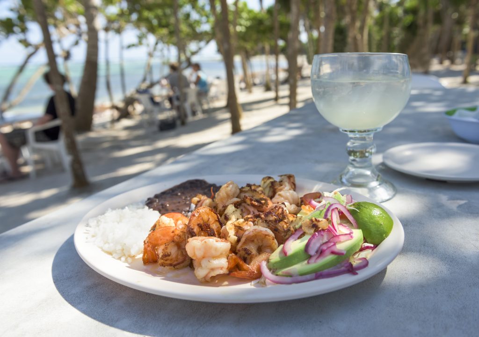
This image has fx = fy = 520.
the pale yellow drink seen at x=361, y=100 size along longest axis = 110 millimeters.
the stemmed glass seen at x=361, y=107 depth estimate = 601 millimeters.
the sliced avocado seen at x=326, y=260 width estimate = 36 millimeters.
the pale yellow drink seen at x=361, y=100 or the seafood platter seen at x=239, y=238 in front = The seafood platter.
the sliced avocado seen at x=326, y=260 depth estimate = 430 millimeters.
